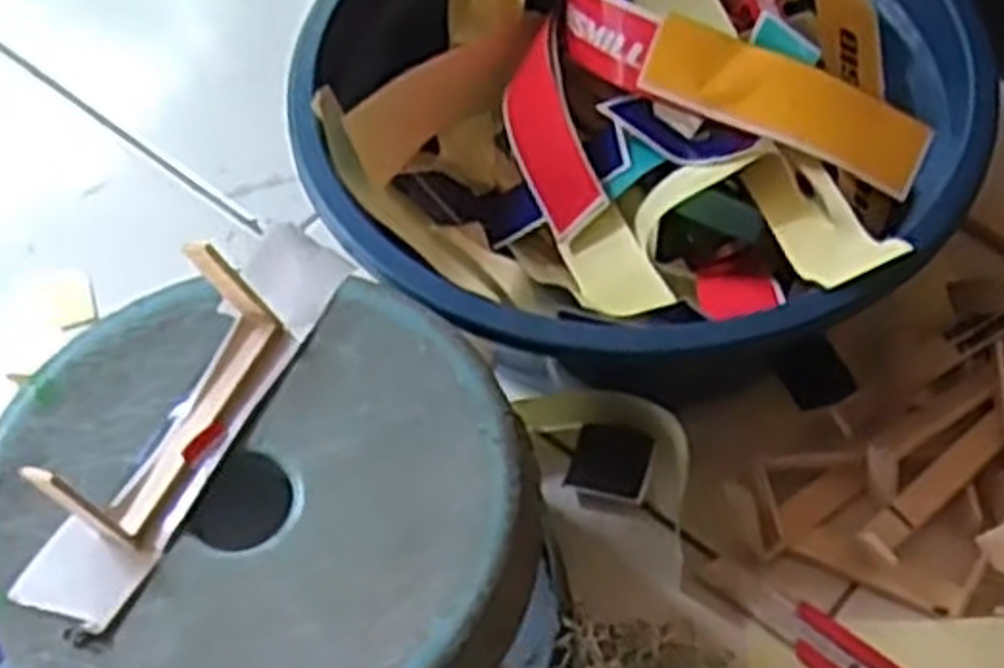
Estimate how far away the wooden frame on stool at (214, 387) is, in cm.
47.8
